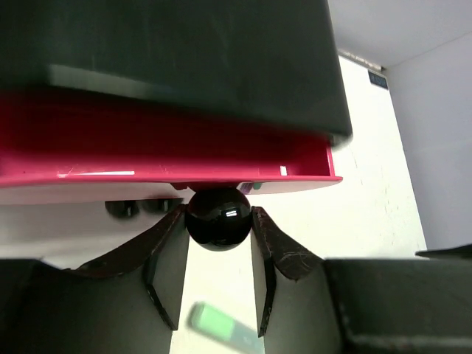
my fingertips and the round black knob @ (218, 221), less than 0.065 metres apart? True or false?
true
